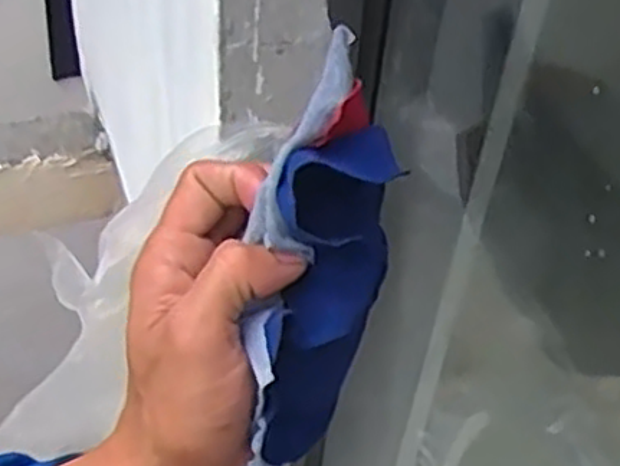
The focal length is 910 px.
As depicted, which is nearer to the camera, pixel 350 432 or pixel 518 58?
pixel 518 58

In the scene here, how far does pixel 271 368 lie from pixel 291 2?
0.208m

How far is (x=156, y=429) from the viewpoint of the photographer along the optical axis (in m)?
0.321

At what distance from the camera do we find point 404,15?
1.526 ft

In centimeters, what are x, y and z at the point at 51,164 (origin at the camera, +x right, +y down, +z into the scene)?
(-42.8, -11.3, 149.0)

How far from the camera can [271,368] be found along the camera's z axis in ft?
1.010

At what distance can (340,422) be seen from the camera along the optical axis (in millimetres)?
666

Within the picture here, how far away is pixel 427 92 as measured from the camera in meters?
0.513

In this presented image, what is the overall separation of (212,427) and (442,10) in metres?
0.264

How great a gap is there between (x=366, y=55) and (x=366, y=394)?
30.4cm

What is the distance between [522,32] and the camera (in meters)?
0.511

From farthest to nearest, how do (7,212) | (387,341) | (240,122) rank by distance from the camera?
(7,212), (387,341), (240,122)

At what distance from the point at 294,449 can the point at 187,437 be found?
0.171ft

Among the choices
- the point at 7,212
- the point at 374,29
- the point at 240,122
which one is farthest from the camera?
the point at 7,212

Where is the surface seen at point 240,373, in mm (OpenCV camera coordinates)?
(-24, 49, 318)

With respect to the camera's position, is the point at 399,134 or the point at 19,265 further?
the point at 19,265

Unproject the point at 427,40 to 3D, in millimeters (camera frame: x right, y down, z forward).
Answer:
(62, -102, 488)

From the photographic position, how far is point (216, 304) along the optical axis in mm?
310

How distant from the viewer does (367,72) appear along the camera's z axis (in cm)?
42.6

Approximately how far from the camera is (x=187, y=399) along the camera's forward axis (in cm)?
30.9

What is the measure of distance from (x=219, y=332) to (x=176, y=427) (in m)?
0.037

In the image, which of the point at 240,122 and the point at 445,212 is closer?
the point at 240,122

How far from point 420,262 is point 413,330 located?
6.4 centimetres
